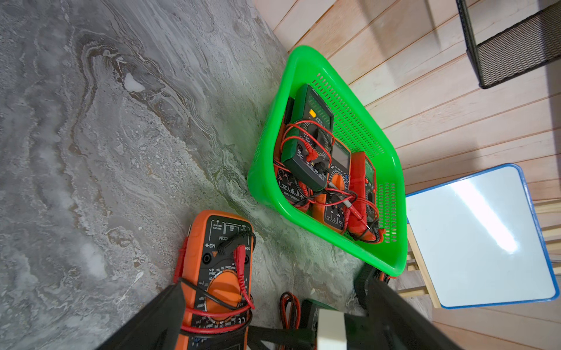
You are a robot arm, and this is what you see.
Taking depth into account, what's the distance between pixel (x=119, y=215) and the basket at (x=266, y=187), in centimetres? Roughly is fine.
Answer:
About 15 cm.
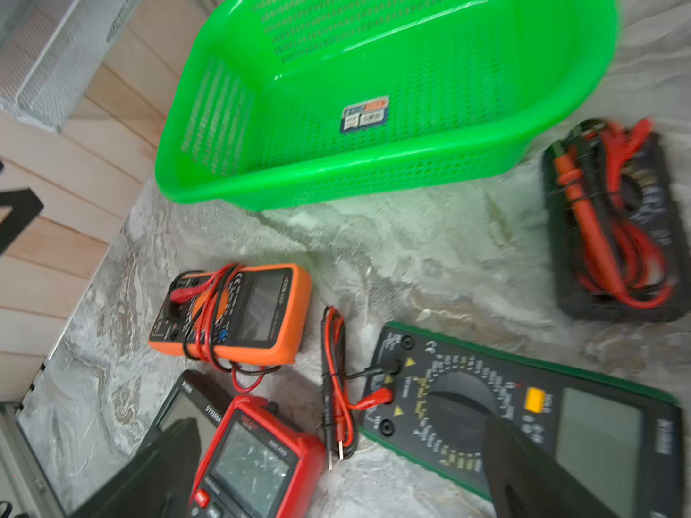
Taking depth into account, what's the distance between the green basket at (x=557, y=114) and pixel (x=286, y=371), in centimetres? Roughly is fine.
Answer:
About 27 cm.
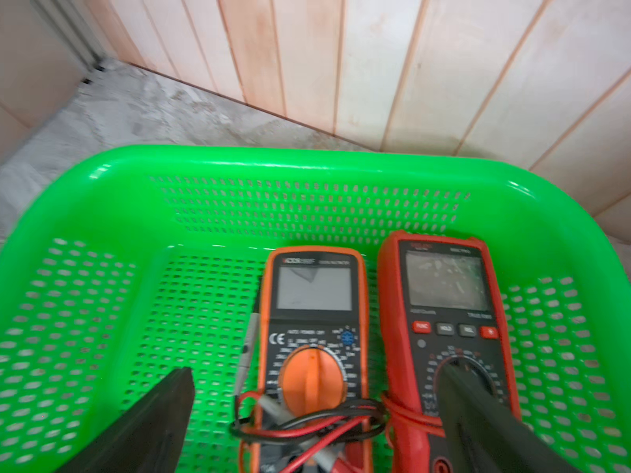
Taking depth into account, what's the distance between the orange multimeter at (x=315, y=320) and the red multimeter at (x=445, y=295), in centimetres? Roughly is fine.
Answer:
About 9 cm.
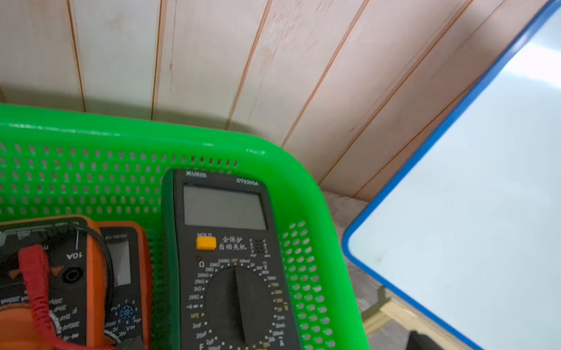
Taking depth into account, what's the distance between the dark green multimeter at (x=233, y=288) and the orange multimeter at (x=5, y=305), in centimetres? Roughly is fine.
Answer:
About 11 cm.
